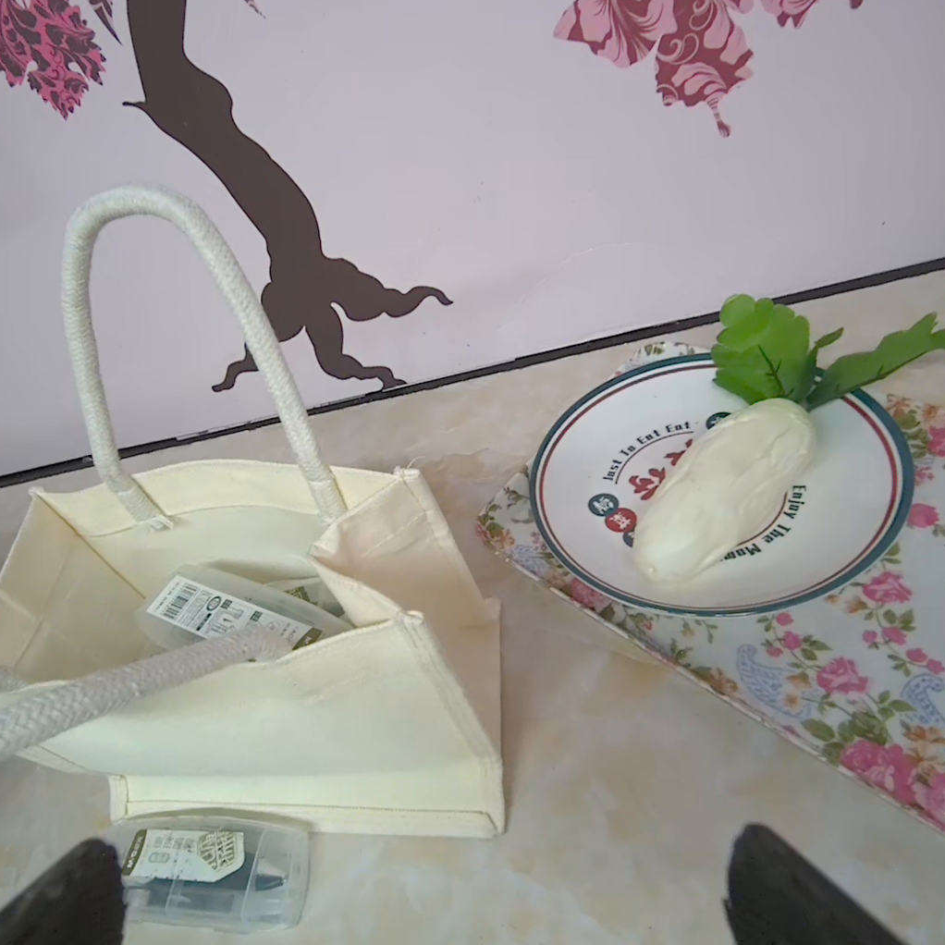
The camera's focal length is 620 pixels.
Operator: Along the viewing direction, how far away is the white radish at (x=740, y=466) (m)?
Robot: 0.324 m.
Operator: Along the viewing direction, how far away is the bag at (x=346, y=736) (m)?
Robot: 0.259 m.
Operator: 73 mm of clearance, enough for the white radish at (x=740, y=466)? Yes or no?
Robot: Yes.
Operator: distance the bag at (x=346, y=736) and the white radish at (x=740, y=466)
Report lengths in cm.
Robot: 23.5 cm.
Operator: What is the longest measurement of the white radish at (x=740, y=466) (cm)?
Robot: 12.3 cm.
